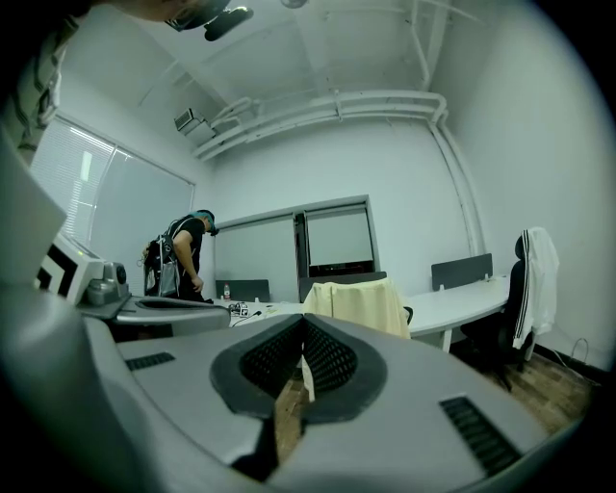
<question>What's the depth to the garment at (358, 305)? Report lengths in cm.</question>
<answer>Around 43.0 cm.</answer>
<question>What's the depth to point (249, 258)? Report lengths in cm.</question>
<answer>Around 175.8 cm.</answer>
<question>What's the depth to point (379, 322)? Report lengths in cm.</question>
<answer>Around 41.3 cm.</answer>
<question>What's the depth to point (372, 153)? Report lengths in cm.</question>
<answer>Around 140.8 cm.</answer>
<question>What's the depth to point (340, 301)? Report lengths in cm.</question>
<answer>Around 45.4 cm.</answer>
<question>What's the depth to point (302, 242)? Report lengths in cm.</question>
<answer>Around 168.5 cm.</answer>
